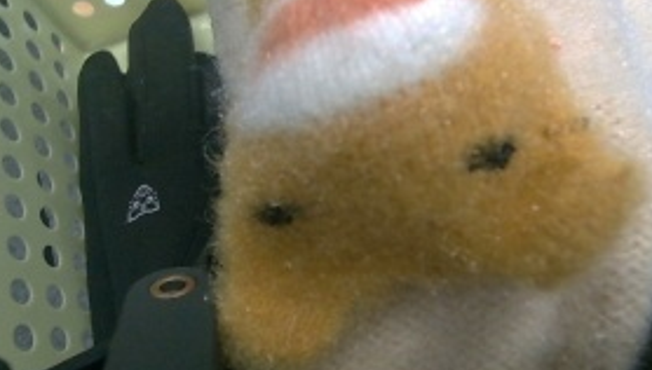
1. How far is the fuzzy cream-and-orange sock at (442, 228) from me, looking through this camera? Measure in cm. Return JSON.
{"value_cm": 5.8}
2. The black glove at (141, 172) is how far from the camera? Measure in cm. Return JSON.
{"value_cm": 20.3}
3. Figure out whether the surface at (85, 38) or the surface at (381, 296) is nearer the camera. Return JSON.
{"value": "surface at (381, 296)"}
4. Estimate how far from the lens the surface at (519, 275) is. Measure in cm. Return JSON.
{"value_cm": 6.0}
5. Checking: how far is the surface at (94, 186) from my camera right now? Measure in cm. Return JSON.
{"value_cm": 20.6}
